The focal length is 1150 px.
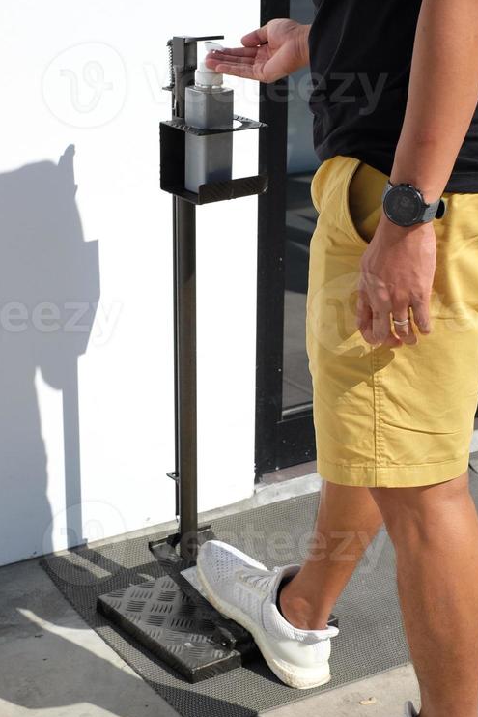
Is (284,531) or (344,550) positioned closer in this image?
(344,550)

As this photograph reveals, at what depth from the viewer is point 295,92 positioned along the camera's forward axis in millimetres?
2755

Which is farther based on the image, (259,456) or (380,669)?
(259,456)

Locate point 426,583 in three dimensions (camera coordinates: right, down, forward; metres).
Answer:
(0.28, 0.33, 1.72)

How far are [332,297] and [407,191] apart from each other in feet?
0.81

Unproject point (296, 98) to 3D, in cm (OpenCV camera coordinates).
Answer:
(14, -63, 277)

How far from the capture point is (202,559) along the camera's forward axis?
93.0 inches

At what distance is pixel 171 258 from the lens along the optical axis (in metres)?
2.57

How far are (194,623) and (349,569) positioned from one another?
42cm

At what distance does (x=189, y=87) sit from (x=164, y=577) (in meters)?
1.05

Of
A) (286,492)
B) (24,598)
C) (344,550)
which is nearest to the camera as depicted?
(344,550)

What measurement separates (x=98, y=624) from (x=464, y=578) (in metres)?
0.92

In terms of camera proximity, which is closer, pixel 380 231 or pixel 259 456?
pixel 380 231

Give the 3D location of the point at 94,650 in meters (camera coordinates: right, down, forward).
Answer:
(-0.28, 0.57, 2.27)

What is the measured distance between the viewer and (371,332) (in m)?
1.61

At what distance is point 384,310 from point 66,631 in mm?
1116

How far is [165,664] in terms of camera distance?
2.23m

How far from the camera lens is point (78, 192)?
2.39 m

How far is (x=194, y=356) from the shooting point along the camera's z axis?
7.53ft

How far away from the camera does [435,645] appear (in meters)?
1.73

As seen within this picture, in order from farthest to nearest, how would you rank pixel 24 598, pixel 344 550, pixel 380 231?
pixel 24 598, pixel 344 550, pixel 380 231

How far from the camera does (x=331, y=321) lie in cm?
168

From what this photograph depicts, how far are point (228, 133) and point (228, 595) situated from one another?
2.93 ft
